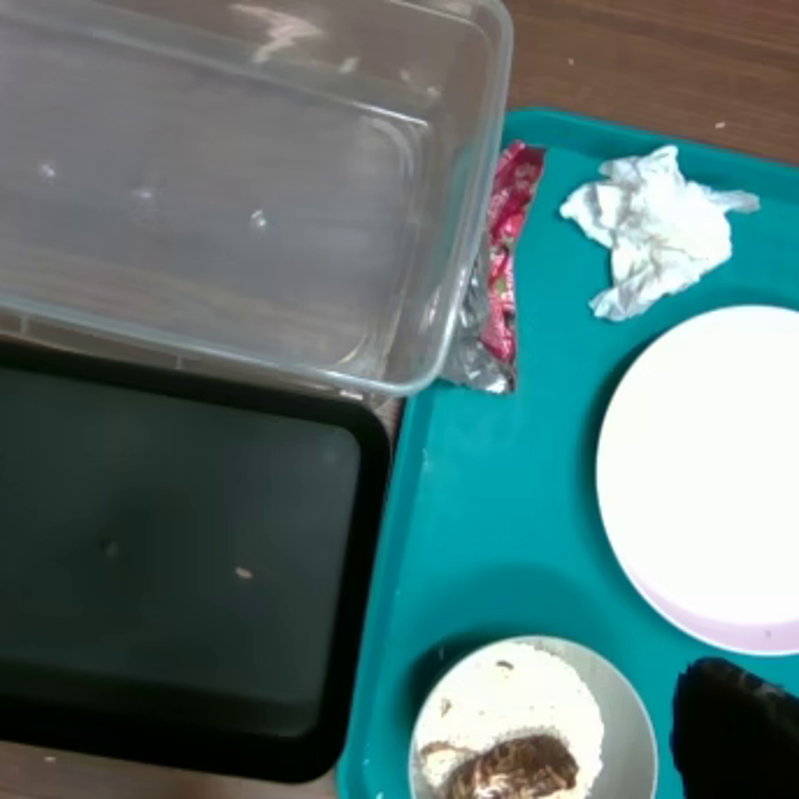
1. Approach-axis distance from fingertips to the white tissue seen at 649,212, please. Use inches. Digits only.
13.4
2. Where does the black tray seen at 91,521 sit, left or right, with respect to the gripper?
left
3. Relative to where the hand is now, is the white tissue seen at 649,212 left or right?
right
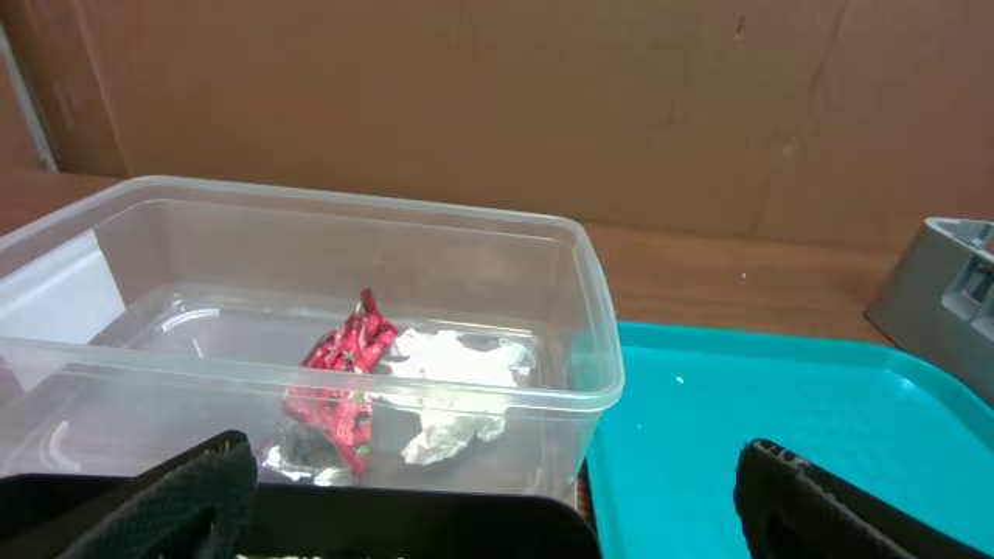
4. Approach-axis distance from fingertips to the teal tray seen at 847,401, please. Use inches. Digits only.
8.9
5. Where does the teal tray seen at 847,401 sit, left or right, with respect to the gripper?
right
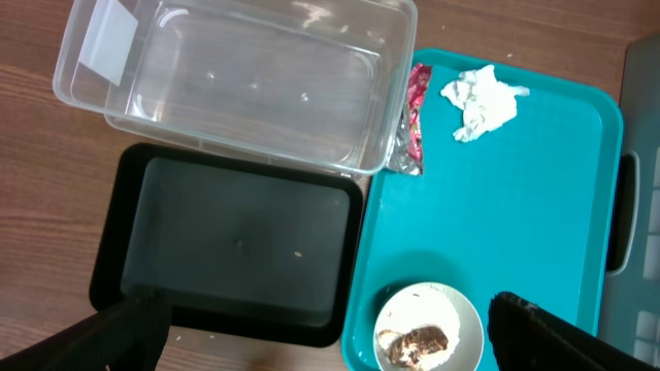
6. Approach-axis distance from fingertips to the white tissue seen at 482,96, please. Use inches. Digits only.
13.4
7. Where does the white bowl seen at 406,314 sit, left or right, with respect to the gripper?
right
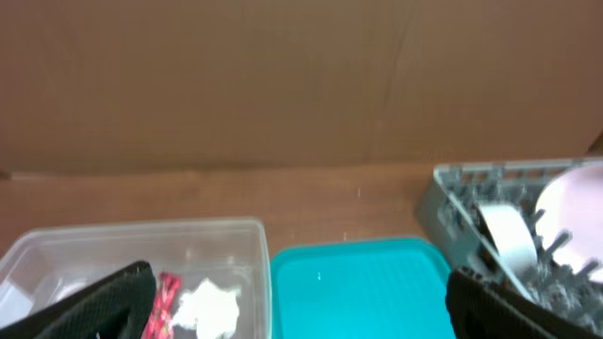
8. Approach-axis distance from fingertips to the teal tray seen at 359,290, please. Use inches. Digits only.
11.0
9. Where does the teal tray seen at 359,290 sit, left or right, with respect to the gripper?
right
